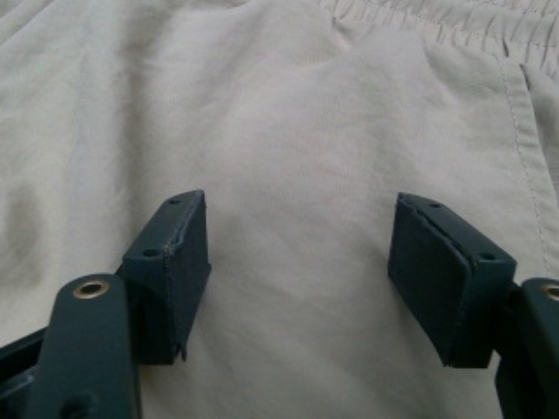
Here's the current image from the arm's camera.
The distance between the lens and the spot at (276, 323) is 0.111 metres.
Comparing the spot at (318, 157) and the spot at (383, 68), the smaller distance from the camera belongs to the spot at (318, 157).
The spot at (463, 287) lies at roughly 0.074 metres from the camera.
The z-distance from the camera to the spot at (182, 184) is 0.142 metres.
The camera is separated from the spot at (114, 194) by 0.136 metres.
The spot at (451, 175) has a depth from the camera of 0.148 metres.
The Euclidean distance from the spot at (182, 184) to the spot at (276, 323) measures 0.064 metres.
